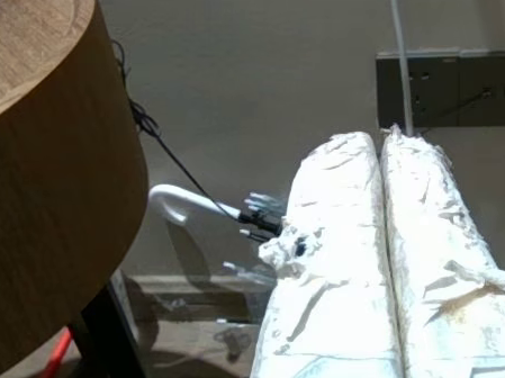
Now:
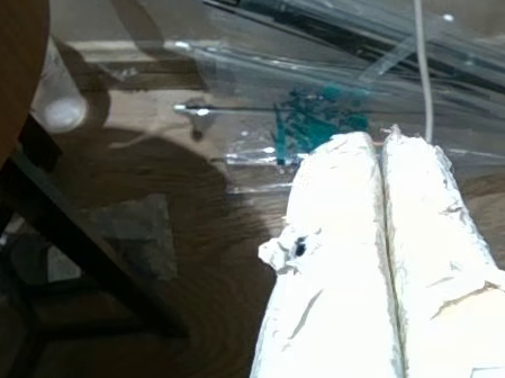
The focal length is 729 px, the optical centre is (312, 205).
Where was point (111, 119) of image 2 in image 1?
[158, 344]
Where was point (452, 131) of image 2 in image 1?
hidden
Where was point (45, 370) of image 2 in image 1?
out of view
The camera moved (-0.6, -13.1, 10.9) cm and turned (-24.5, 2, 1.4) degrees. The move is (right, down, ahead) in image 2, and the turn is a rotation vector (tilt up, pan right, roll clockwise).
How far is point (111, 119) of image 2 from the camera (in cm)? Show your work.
Match in image 1: (158, 344)
Lens distortion: small
Corrected for the turn = (158, 344) rotated by (24.5, -2, -1.4) degrees = (129, 31)
Parallax in y = 31 - 119 = -88 px
Pixels from centre = 31 - 205 = -174 px
Depth = (focal length * move down - pixels from centre * move ahead) / parallax = (729 * (-13.1) - (-174) * 10.9) / (-88) = (-9549.9 - (-1896.6)) / (-88) = -7653.3 / (-88) = 87.0 cm
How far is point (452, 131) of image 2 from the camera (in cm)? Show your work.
Match in image 1: hidden, so can't triangulate
Depth ≈ 75.7 cm
